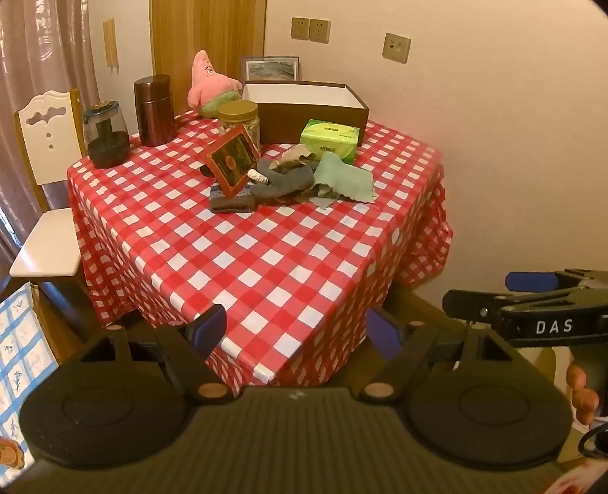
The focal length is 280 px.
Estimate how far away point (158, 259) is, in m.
0.429
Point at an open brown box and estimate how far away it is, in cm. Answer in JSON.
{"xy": [315, 110], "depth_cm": 66.9}
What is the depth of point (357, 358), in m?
1.062
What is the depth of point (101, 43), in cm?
81.8
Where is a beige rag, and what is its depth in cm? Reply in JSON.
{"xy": [298, 156], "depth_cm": 53.5}
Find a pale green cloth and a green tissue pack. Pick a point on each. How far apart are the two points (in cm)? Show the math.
Pale green cloth: pixel (347, 179), depth: about 57.0 cm
Green tissue pack: pixel (330, 139), depth: about 61.3 cm
Difference in the image plane: about 10.7 cm
Depth difference = 61.3 - 57.0 = 4.3 cm
Distance = sqrt(difference in the image plane^2 + depth difference^2) = sqrt(10.7^2 + 4.3^2) = 11.5 cm
